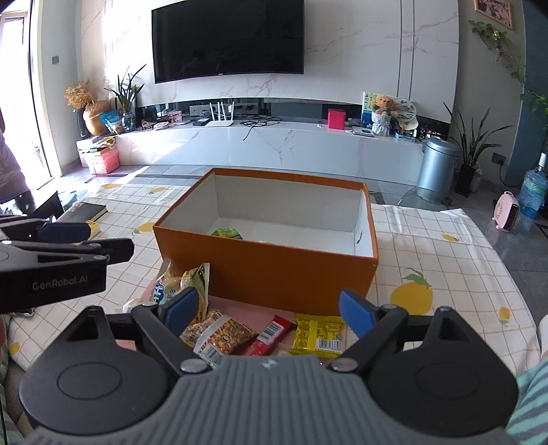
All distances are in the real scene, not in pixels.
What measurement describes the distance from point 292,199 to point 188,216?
195 mm

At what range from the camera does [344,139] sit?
1598 mm

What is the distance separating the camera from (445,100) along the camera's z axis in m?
1.435

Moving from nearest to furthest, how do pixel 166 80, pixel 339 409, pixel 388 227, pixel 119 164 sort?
1. pixel 339 409
2. pixel 388 227
3. pixel 166 80
4. pixel 119 164

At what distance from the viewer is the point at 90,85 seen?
70.16 inches

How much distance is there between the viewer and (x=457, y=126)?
151.4 cm

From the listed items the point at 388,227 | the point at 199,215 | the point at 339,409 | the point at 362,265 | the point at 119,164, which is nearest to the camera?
the point at 339,409

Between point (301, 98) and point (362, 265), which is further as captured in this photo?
point (301, 98)

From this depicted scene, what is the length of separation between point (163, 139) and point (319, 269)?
6.365ft

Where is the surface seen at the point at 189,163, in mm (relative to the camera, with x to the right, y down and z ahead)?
(-655, -536, 1906)

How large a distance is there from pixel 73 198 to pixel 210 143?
1.056 m

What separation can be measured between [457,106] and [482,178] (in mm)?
702

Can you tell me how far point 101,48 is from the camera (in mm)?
1557

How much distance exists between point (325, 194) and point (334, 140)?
1.314m

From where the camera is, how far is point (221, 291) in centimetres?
36.1

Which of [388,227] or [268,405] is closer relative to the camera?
[268,405]

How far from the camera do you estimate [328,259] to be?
0.283m

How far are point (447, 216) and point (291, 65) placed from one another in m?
1.465

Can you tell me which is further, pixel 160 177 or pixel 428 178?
pixel 160 177

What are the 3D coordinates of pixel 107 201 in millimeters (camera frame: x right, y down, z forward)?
(-470, -85, 618)

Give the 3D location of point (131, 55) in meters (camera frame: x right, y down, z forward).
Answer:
(-1.236, -1.536, 1.603)

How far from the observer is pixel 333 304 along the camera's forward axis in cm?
32.6

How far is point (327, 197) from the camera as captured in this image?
46.6cm
